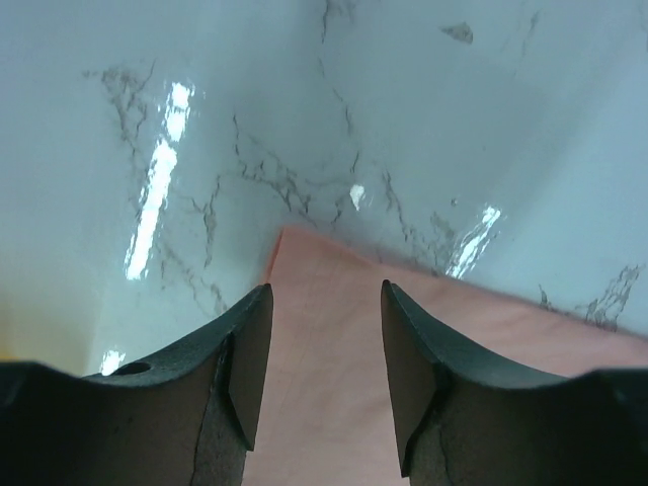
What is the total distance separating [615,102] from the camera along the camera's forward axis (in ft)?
0.508

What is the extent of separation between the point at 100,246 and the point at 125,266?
0.037 ft

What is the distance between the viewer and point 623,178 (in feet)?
0.561

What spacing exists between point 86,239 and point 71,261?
0.46 inches

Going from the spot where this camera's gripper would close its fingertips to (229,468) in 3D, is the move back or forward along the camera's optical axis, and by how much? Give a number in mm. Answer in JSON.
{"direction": "back", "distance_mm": 61}

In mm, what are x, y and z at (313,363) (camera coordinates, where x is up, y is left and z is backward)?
(-57, 8, -190)

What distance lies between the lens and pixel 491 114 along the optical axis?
14.9 cm

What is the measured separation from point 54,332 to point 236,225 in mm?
88

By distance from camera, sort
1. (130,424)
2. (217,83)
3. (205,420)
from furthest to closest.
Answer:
(217,83), (205,420), (130,424)

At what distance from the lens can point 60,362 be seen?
16.7cm

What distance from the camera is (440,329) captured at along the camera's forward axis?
99 millimetres

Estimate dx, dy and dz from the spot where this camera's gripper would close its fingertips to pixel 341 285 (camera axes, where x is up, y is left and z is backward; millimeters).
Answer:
(1, -7, -23)

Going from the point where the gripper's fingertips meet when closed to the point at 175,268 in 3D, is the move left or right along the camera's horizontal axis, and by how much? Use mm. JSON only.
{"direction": "left", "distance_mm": 59}

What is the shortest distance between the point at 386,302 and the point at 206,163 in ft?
0.262

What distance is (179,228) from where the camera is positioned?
0.490ft

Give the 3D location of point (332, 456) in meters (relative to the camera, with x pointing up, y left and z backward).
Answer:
(-0.119, -0.002, -0.222)

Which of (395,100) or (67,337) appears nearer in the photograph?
(395,100)

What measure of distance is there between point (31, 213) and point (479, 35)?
0.168m

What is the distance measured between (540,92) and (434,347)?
115 millimetres

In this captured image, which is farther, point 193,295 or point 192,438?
point 193,295

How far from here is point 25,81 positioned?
121 millimetres

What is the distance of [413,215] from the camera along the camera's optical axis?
163 millimetres

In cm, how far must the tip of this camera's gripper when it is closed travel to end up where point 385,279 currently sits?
2.7

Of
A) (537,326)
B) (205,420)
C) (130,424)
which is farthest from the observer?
(537,326)

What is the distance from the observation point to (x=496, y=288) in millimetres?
187

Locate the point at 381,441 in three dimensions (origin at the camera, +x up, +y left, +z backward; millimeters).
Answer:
(-112, -29, -223)

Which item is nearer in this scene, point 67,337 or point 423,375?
point 423,375
